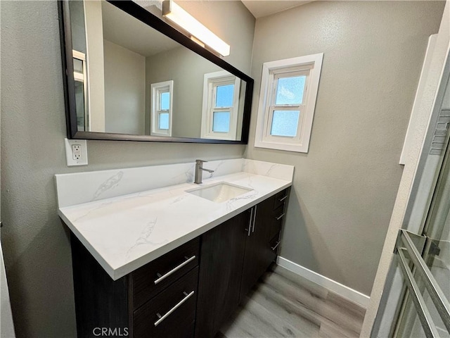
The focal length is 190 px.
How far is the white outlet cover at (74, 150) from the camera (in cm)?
88.8
